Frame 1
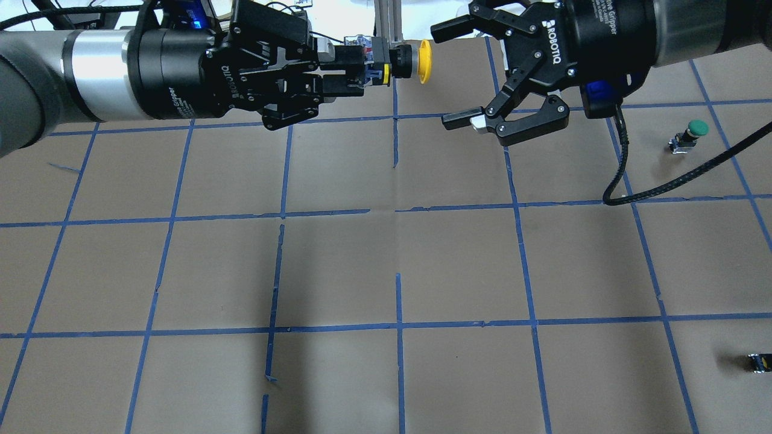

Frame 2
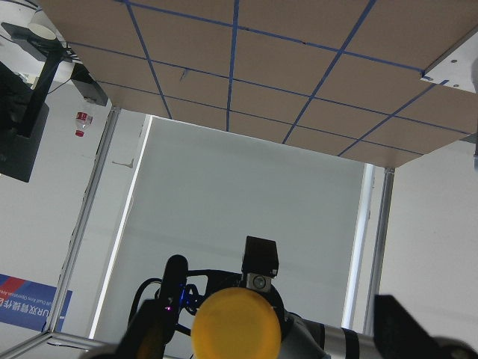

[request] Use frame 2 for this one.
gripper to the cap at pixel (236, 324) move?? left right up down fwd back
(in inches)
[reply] 0.6 left; 3.3 down; 5.3 forward
